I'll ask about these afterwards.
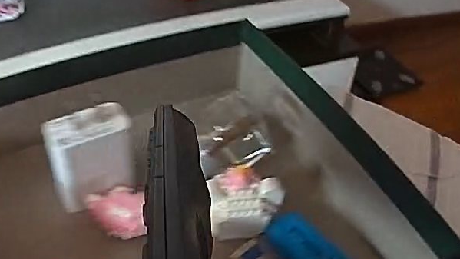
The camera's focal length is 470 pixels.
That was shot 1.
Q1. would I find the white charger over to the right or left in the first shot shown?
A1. left

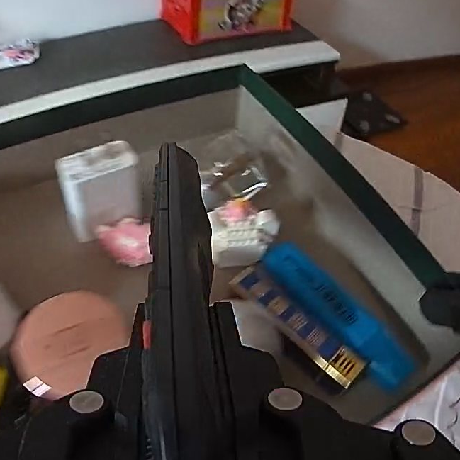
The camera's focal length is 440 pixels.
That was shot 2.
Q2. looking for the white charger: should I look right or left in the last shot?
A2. left

